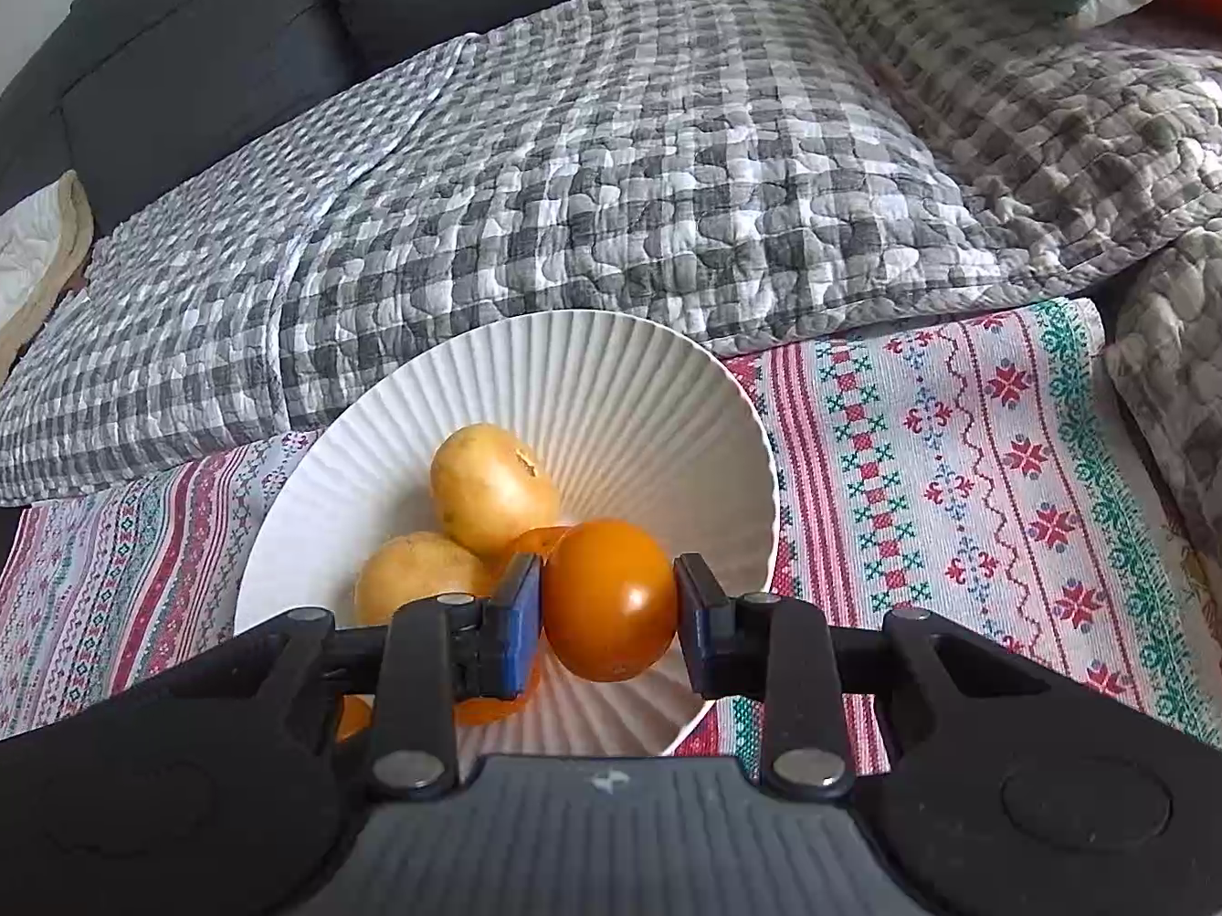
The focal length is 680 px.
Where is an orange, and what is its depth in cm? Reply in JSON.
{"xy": [610, 601], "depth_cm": 12.4}
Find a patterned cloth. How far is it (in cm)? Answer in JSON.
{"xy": [681, 152], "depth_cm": 30.3}
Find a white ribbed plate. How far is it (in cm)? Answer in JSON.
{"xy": [636, 420], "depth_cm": 24.5}
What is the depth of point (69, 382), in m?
0.440
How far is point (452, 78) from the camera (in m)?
0.577
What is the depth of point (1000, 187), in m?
0.245
